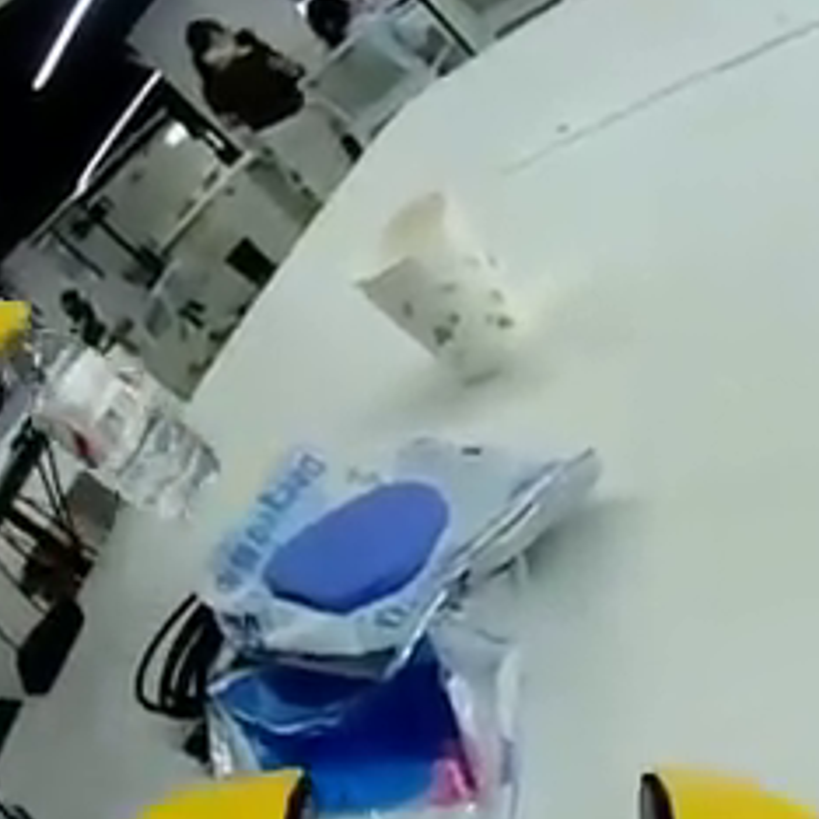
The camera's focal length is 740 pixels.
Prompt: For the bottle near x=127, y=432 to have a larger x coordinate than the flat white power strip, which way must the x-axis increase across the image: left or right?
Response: Left

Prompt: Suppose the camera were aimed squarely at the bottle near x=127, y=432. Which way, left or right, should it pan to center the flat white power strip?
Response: Right

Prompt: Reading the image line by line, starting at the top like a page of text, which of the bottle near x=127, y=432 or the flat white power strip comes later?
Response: The bottle

